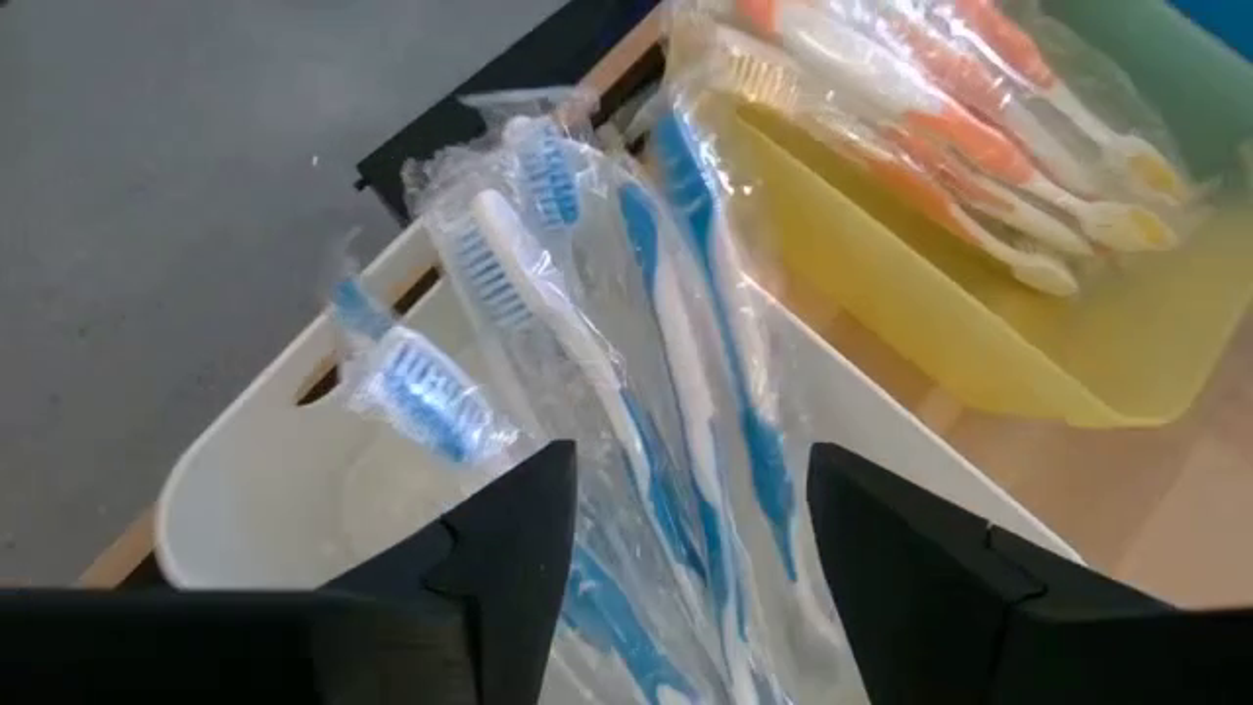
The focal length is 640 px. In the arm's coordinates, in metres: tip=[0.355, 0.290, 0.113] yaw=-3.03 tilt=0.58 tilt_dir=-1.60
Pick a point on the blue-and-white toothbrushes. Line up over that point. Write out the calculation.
Blue-and-white toothbrushes: pixel (682, 361)
Going straight down, the gripper lands at: (659, 479)
Offset right in the picture ≈ 0.005 m
Offset up in the picture ≈ 0.027 m
Picture right, in the arm's axes = (cos(yaw), sin(yaw)) = (cos(-3.03), sin(-3.03)) = (-0.994, -0.111)
Picture up, in the arm's axes = (-sin(yaw), cos(yaw)) = (0.111, -0.994)
Move = offset right * picture right + offset up * picture up = 0.005 * (-0.994, -0.111) + 0.027 * (0.111, -0.994) = (-0.002, -0.027) m
Goal = tip + move = (0.355, 0.290) + (-0.002, -0.027) = (0.353, 0.263) m
Length of the move = sqrt((-0.002)^2 + (-0.027)^2) = 0.027 m
Already lined up (within 0.02 m)? 0.027 >= 0.02, so no
